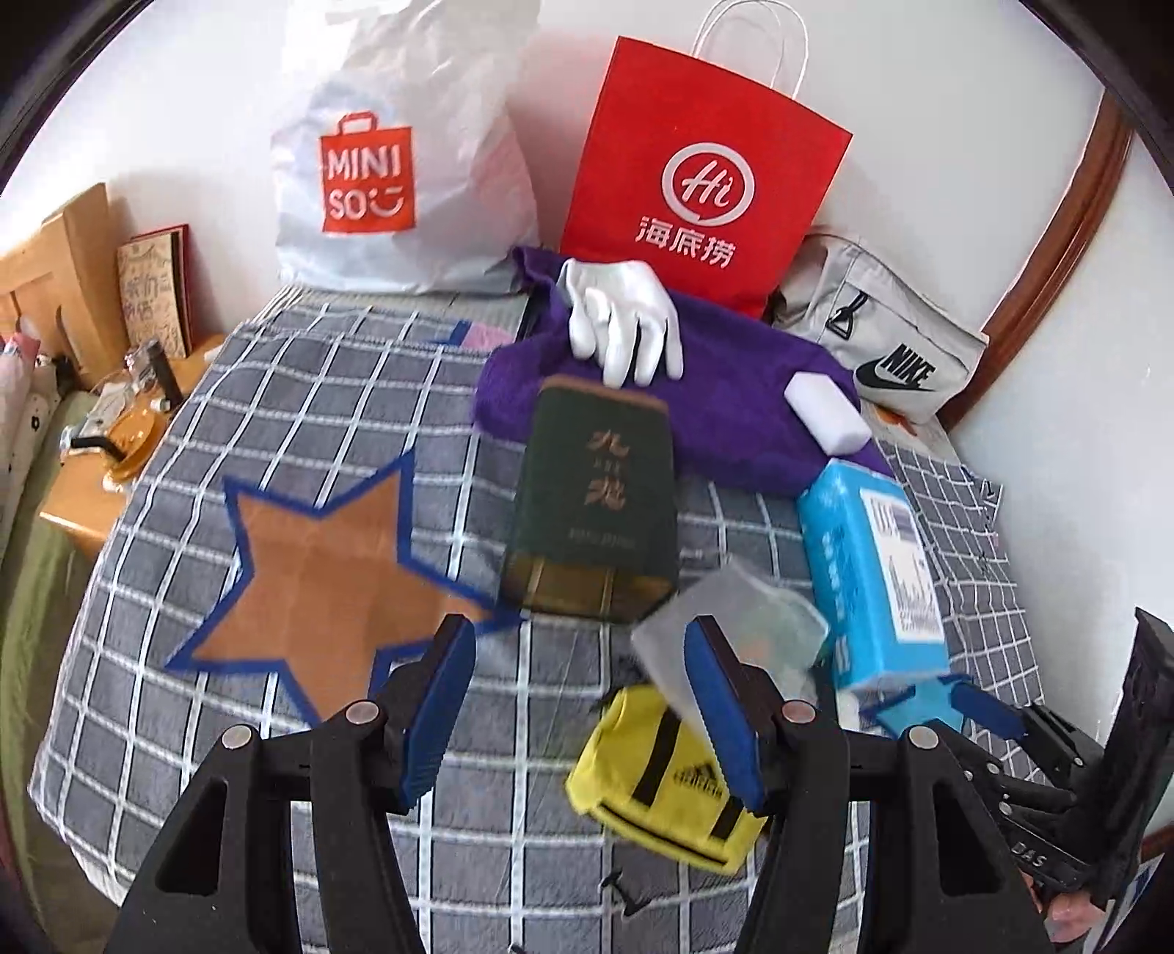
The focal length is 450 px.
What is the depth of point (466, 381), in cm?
31.4
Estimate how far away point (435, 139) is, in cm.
21.9
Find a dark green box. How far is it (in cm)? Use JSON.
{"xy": [595, 507], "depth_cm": 20.7}
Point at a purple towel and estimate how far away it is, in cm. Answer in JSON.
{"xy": [742, 382], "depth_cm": 39.4}
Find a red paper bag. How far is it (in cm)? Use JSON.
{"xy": [698, 184], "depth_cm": 31.6}
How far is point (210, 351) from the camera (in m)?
0.47
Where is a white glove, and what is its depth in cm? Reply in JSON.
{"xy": [624, 323], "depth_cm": 33.3}
